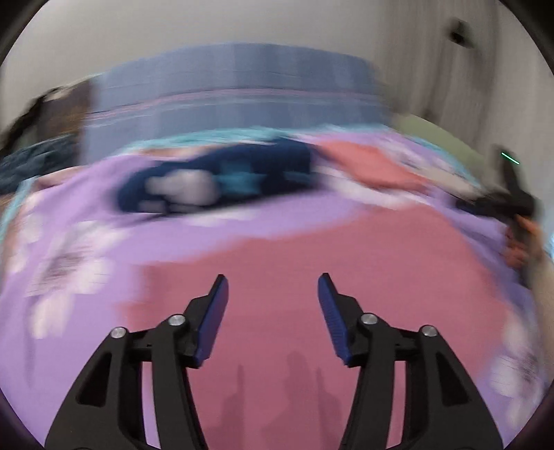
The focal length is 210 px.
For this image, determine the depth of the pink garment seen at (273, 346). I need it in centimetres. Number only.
16.3
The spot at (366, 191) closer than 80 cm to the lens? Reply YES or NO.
YES
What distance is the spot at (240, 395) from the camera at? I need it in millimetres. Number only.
127
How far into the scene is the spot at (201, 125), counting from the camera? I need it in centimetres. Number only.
68.2
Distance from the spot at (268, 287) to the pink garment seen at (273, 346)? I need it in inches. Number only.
2.4
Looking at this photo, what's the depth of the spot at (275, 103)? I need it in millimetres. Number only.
803
